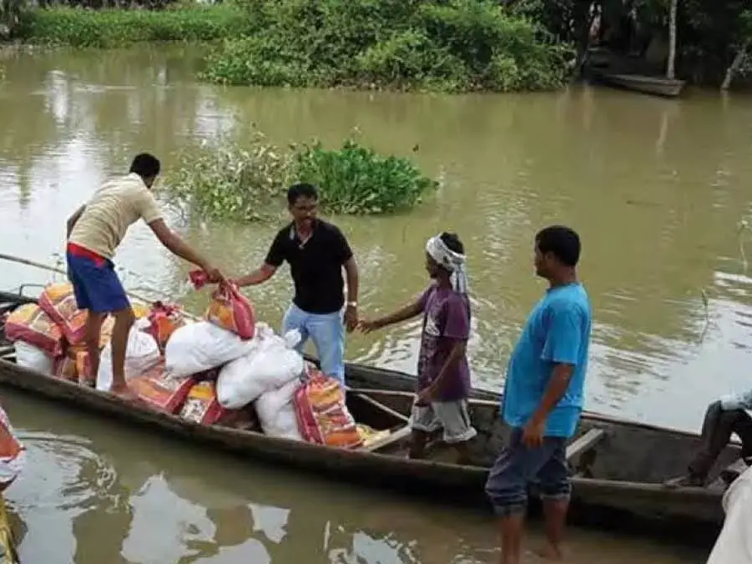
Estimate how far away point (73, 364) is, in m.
6.65
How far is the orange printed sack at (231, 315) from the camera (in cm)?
583.2
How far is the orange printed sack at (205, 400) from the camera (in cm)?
594.9
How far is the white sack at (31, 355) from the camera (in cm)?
674.6
